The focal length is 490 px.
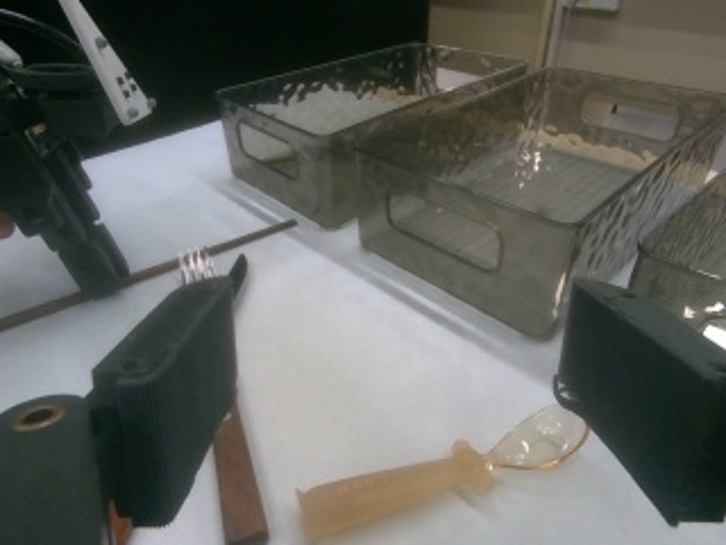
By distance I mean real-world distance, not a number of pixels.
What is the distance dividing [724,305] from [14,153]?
330mm

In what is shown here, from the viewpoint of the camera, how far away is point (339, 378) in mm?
260

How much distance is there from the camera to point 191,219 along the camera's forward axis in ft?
1.320

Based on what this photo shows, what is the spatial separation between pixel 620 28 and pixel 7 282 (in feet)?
5.162

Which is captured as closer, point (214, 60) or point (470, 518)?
point (470, 518)

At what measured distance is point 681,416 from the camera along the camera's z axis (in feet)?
0.236

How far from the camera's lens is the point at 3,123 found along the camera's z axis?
0.779 feet

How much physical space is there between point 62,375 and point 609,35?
1.607 meters

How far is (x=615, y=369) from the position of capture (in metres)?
0.087

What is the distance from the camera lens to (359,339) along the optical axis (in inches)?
11.16

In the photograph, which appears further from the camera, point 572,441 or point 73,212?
point 73,212

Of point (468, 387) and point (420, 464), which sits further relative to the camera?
point (468, 387)

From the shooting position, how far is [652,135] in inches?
16.64

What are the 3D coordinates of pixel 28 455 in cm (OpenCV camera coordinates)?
(-3.8, 2.1, 5.4)

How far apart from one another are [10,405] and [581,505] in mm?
278

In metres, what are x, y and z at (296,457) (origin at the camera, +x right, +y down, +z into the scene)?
(-0.030, 0.084, 0.222)

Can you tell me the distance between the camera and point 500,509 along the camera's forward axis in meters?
0.200

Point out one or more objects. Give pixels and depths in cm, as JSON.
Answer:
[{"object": "small amber plastic spoon", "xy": [407, 482], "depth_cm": 19.9}]
